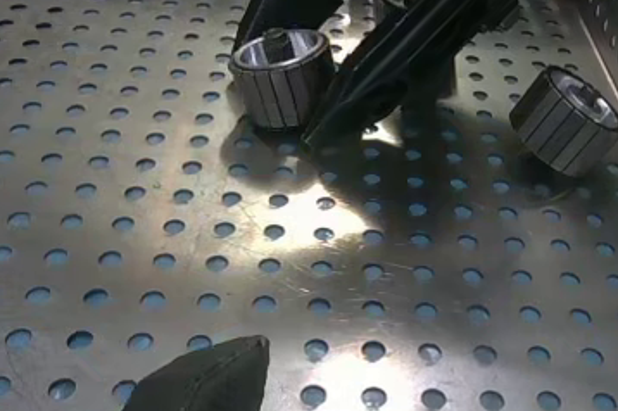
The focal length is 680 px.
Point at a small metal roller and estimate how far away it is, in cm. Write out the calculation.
Position in the image: (563, 118)
Edge pixels: (528, 90), (604, 156)
Size in pixels = √((604 − 528)² + (156 − 90)²) = 101 px
True size ≈ 3.4 cm
Distance from the camera = focal length × true size ÷ size in pixels = 680 × 3.4 ÷ 101 = 22.9 cm
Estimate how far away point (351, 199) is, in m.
0.216
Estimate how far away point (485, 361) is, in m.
0.178
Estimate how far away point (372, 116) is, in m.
0.233
